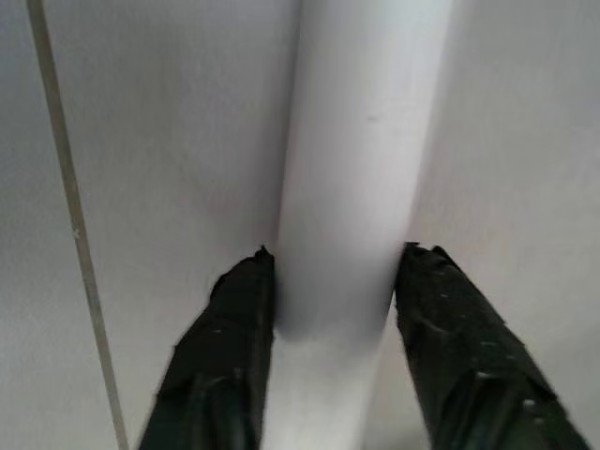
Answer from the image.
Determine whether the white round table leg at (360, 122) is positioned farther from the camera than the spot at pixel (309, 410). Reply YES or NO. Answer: NO
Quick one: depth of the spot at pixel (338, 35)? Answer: 7.2 centimetres
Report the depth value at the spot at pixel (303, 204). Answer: 8.3 centimetres
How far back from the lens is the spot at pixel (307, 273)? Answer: 8.6 centimetres
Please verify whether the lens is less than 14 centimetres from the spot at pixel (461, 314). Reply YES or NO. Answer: YES
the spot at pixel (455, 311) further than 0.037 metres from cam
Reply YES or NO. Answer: YES
